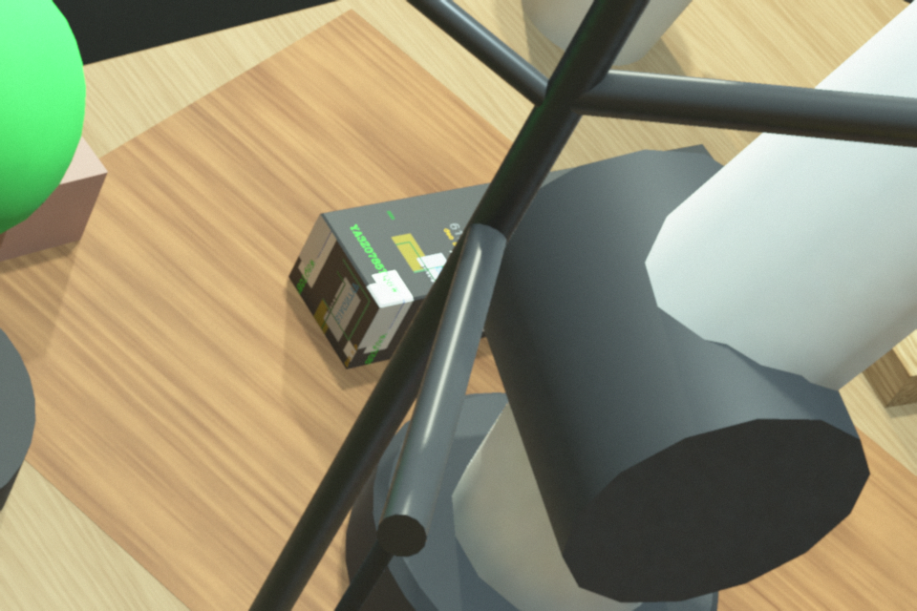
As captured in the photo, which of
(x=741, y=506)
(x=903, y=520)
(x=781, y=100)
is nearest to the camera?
(x=781, y=100)

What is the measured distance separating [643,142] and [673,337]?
333 millimetres

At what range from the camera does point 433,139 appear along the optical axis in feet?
3.172

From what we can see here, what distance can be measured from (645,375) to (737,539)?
72mm

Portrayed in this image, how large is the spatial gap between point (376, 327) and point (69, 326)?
0.108 m

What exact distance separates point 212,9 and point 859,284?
0.694 metres

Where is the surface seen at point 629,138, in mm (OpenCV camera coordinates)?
(73, -71, 1016)

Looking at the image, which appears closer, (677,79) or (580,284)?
(677,79)

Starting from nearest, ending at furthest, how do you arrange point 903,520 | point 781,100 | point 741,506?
point 781,100 → point 741,506 → point 903,520

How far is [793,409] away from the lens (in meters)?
0.685

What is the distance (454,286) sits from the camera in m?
0.466

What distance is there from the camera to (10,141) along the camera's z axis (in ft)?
1.596

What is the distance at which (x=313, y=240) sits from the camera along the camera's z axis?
2.839ft

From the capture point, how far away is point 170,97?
36.37 inches

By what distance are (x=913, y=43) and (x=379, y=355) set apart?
0.904ft

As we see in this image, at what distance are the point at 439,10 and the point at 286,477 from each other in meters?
0.384

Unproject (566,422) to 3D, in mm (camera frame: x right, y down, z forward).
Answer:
(32, 34, 703)

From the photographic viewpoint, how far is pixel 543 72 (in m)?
1.024

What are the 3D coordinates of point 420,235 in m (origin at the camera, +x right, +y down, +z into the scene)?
(-0.014, -0.026, 0.871)

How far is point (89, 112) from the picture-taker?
90.1cm

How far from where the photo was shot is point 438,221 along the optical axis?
879 millimetres

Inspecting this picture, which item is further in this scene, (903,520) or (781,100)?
(903,520)
